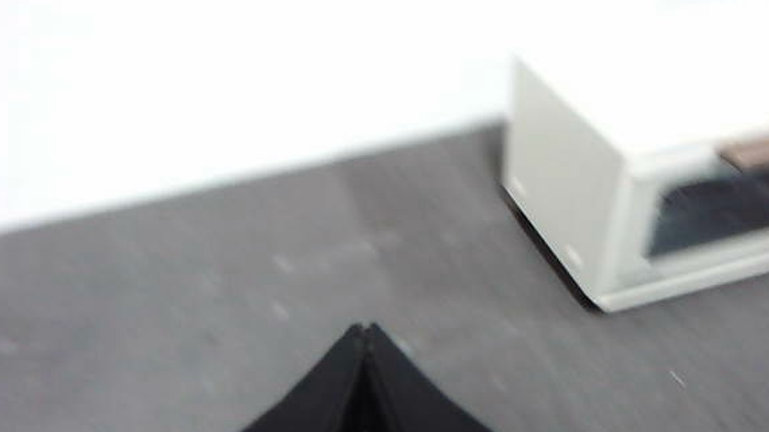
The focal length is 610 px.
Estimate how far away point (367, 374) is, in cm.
10.8
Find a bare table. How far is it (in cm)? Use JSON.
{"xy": [192, 301], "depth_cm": 67.7}
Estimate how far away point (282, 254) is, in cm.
72.6
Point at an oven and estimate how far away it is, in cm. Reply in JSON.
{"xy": [623, 180], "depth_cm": 49.1}
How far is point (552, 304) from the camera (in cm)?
62.6
